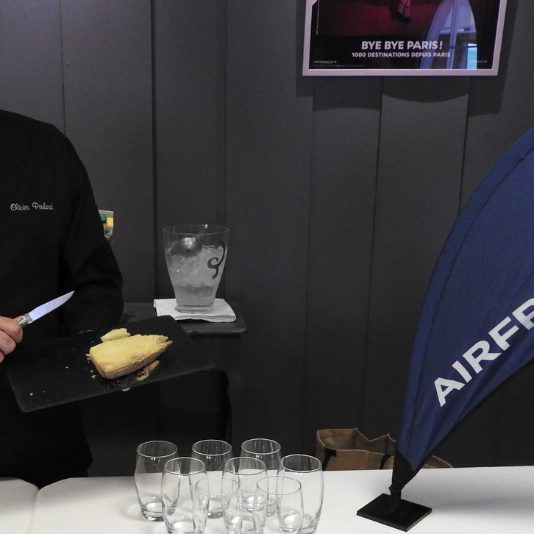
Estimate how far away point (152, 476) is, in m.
1.30
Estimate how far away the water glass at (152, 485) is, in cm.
134.1
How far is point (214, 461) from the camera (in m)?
1.28
